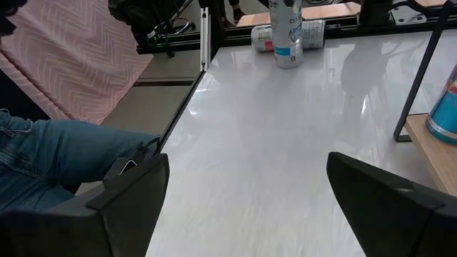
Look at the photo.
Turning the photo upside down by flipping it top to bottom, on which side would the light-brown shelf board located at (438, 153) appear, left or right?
Right.
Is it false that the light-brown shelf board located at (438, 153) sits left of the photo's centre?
Yes.
